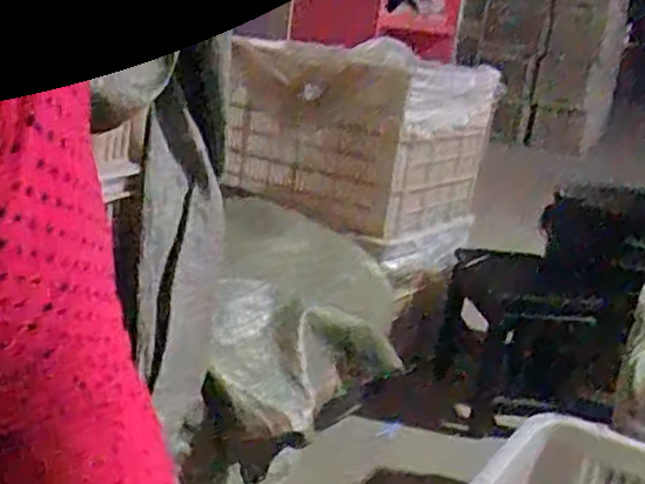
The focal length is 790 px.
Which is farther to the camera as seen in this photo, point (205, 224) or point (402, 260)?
point (402, 260)

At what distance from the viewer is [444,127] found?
4.573 feet

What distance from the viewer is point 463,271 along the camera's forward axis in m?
1.563

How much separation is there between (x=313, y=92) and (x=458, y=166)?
1.108 ft

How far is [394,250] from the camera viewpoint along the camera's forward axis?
1427 mm

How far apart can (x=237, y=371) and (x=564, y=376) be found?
584 mm

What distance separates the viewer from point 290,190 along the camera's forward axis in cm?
145.3

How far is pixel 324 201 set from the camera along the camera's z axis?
4.713 feet

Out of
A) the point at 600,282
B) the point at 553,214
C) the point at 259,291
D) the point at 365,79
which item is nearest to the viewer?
the point at 259,291

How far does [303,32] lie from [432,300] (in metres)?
1.520

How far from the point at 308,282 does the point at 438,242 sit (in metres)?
0.385

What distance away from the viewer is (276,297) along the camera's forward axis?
106.7cm

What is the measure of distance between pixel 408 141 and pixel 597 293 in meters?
0.407

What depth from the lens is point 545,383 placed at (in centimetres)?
130.8

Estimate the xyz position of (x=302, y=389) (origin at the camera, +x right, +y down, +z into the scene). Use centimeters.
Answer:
(-2.5, 18.7, 100.3)

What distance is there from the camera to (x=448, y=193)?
1.575 meters

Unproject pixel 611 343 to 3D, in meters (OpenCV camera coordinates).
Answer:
(0.428, 0.151, 1.187)

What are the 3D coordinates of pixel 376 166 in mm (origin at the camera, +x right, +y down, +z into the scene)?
(96, -135, 1410)

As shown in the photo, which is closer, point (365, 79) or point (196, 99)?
point (196, 99)

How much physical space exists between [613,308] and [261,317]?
0.549m

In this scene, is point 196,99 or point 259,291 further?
point 259,291

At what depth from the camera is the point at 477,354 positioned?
1.456m

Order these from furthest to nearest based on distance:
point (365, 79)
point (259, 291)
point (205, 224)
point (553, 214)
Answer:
point (553, 214), point (365, 79), point (259, 291), point (205, 224)
